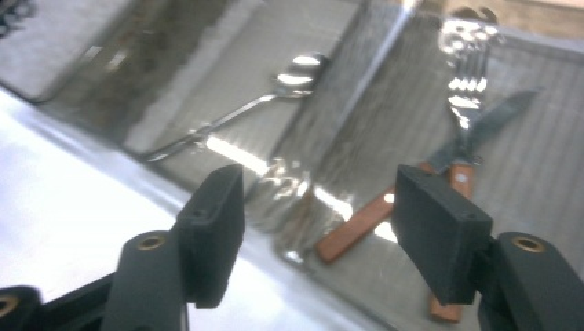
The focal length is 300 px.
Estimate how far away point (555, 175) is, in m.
0.201
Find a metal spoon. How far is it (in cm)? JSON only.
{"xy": [296, 80], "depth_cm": 27.6}
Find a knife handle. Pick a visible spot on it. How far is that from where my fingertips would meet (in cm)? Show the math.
Where the fingertips would meet: at (315, 183), depth ≈ 11.2 cm
Knife handle: at (347, 235), depth ≈ 20.8 cm
Forward = object depth − fingertip depth = 20.8 − 11.2 = 9.6 cm
Right of the fingertips ≈ 3.0 cm
Down from the fingertips ≈ 4.2 cm
Total distance = √(forward² + right² + down²) = √(9.6² + 3.0² + 4.2²) = 10.9 cm
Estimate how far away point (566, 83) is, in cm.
22.7
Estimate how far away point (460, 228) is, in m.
0.068
